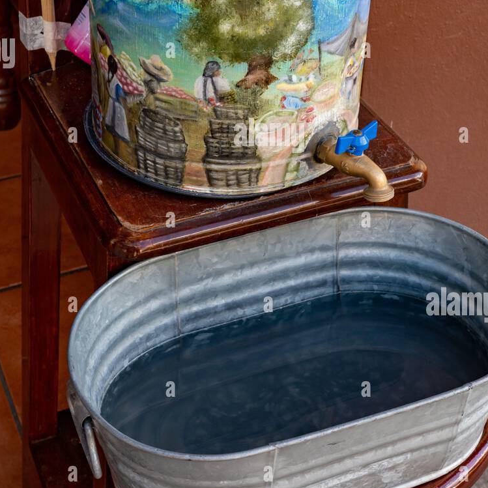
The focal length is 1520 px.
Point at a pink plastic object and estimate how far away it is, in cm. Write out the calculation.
Pixel: (80, 36)
Opposite edges: (79, 58), (86, 2)
Size in pixels = sqrt((86 - 79)^2 + (58 - 2)^2) = 56 px
True size ≈ 6.6 cm
Distance = focal length * true size / size in pixels = 1520 * 6.6 / 56 = 179.1 cm
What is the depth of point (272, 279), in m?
1.766
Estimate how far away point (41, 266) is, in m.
1.976
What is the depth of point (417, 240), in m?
1.752
